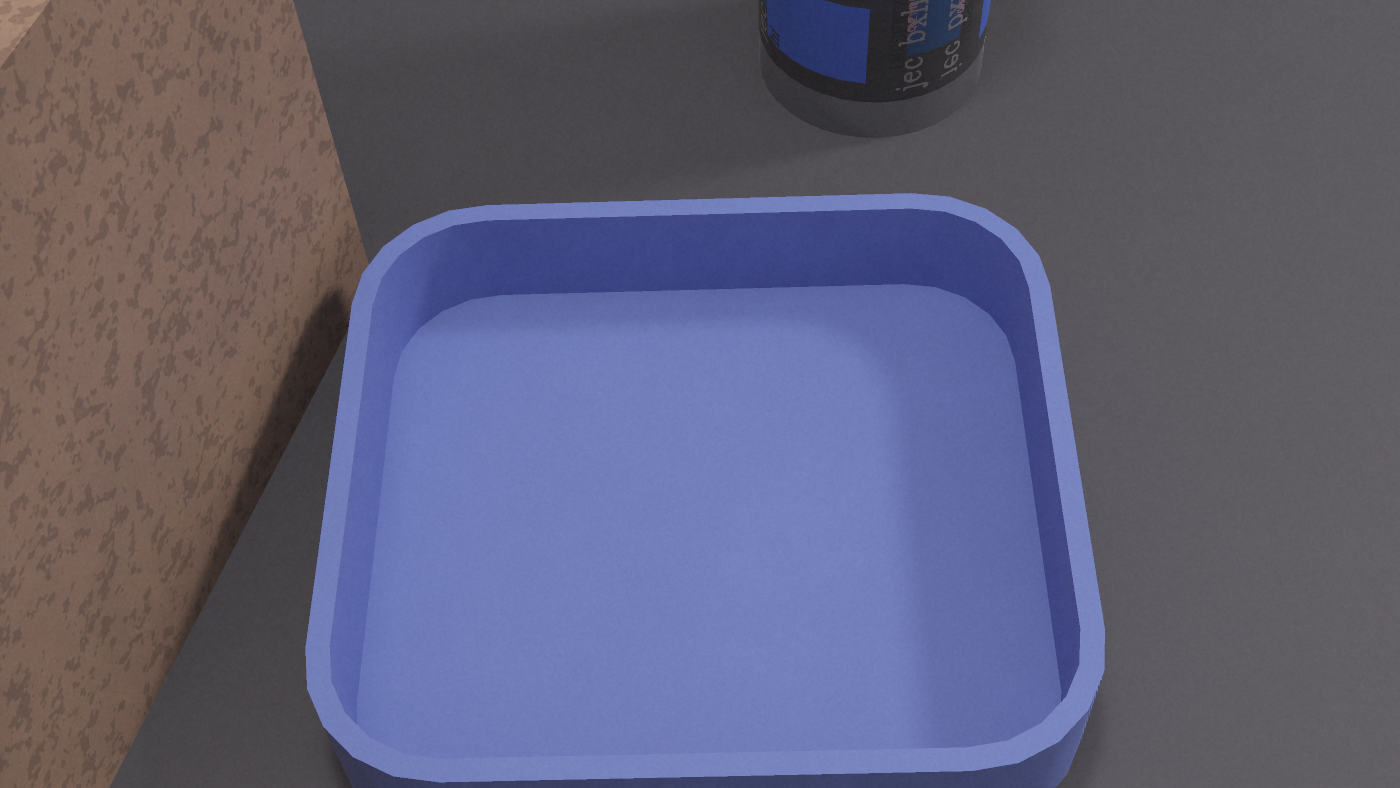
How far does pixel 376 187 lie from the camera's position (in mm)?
529

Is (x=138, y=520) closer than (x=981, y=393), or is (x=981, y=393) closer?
(x=138, y=520)

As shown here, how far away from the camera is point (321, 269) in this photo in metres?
0.472

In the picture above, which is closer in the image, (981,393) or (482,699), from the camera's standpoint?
(482,699)

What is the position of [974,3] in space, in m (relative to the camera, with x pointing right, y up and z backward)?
(0.079, 0.112, -0.507)

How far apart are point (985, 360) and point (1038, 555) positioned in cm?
6.2

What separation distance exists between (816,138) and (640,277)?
80 mm

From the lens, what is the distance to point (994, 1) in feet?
1.860

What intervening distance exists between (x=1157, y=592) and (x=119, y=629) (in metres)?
0.250

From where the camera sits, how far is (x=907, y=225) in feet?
1.563

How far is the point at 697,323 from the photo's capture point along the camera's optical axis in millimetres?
491

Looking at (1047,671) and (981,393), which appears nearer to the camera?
(1047,671)

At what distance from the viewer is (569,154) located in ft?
1.752

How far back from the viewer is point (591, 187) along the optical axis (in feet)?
1.726

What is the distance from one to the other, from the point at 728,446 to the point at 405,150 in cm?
14.8

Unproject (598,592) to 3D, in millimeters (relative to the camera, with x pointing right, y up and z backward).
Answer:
(-25, -50, -442)

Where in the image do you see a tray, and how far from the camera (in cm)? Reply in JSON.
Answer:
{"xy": [705, 503], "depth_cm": 45.7}

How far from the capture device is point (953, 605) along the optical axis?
437 millimetres
